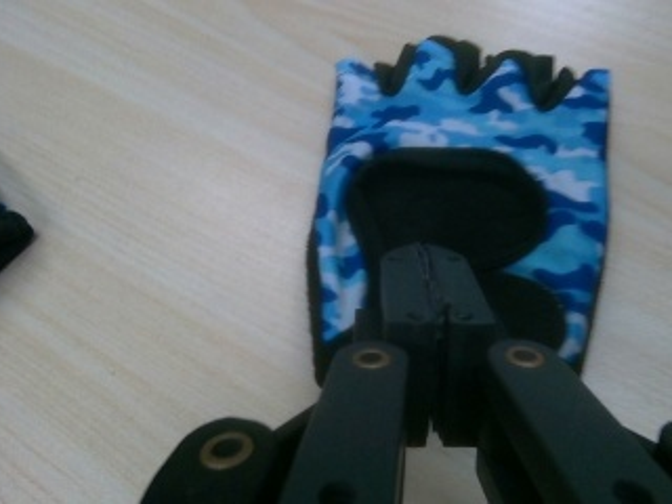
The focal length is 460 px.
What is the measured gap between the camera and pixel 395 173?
0.144 meters

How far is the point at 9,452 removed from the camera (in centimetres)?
13.4

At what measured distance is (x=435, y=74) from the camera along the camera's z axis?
16.0 cm

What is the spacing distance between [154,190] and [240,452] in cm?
12.4

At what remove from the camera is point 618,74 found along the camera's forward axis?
0.152m

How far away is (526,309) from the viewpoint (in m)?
0.105

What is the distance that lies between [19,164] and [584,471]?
196 mm

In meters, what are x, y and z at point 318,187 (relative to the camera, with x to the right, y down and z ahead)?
(-0.005, -0.020, 0.143)

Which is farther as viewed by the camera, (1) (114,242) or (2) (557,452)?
(1) (114,242)

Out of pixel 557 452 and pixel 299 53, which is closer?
pixel 557 452

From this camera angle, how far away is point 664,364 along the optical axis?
117mm

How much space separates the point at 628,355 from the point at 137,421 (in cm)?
13.8

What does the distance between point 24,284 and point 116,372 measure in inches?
1.83

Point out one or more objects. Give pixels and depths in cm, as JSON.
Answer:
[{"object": "fingerless blue camouflage glove", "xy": [563, 135], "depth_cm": 14.5}]

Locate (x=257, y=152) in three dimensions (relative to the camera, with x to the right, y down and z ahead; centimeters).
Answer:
(-2.7, -3.4, 16.0)

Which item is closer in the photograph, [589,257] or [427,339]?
[427,339]

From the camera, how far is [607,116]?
147 millimetres

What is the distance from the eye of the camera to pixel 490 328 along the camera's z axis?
2.99 inches
